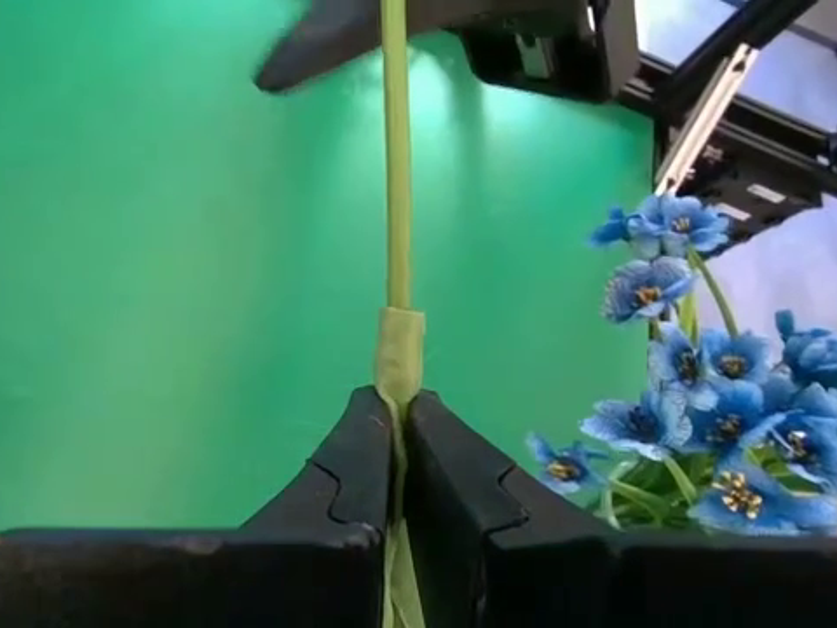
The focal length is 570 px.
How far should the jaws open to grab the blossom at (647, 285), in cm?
2.6 cm
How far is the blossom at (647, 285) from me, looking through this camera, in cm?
18.7 cm
